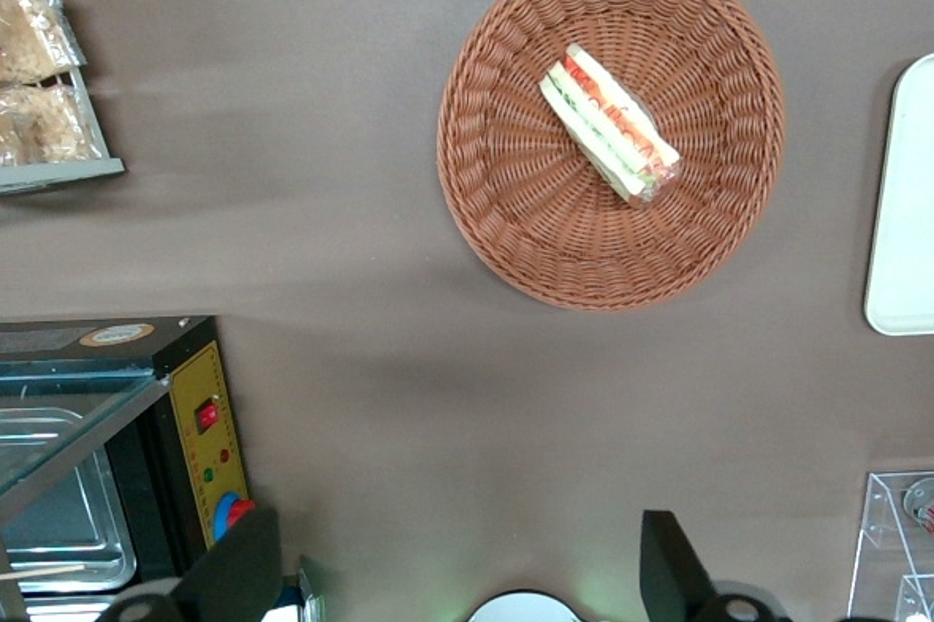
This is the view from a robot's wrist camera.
**If I slice the image with a vertical cut through the gripper, which piece, right or left, would not contain the sandwich?**
left

**From the camera's view, to sweep the sandwich away from the gripper, do you sweep to the left?**
no

